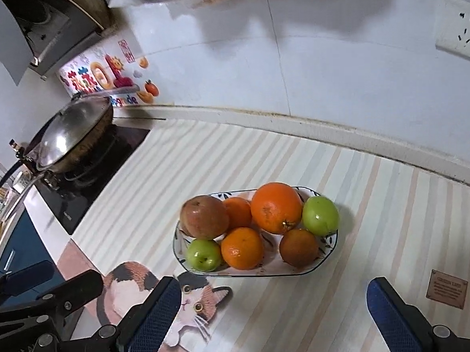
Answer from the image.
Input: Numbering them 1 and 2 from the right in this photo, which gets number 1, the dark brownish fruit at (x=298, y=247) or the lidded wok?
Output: The dark brownish fruit.
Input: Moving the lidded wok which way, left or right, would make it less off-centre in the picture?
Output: Right.
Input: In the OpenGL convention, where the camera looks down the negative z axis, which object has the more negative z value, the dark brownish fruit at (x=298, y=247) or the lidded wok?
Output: The lidded wok.
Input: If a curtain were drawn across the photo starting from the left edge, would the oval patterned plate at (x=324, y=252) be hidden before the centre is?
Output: No.
